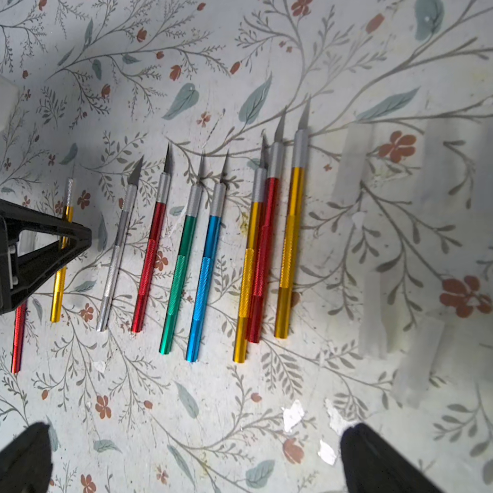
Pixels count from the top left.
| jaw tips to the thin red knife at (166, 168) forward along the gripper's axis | 18.1 cm |
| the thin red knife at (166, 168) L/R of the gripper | left |
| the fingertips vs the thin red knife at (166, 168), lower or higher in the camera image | lower |
